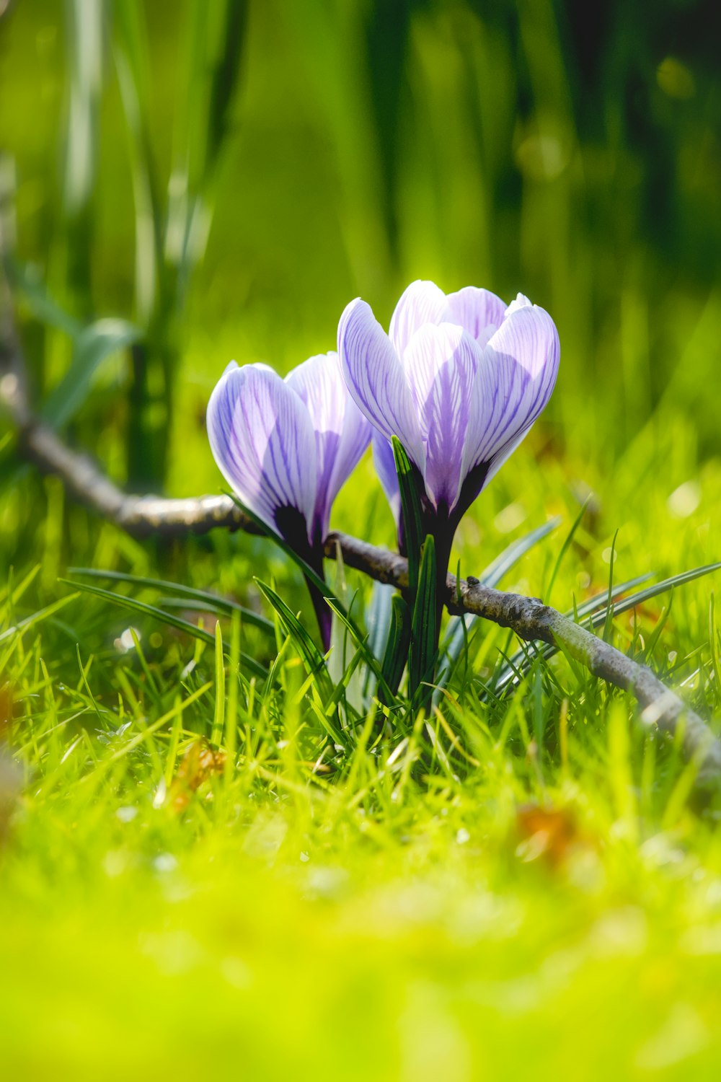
Q1. How much jaw opening does the open crocus bloom at (288, 448) require? Answer in a sentence.
A1. The real width of the open crocus bloom at (288, 448) is roughly 34 mm.

Q2. How long does the striped petal at (442, 402) measure from end to end? Answer in a sentence.
A2. Physically, the striped petal at (442, 402) is about 39 mm in length.

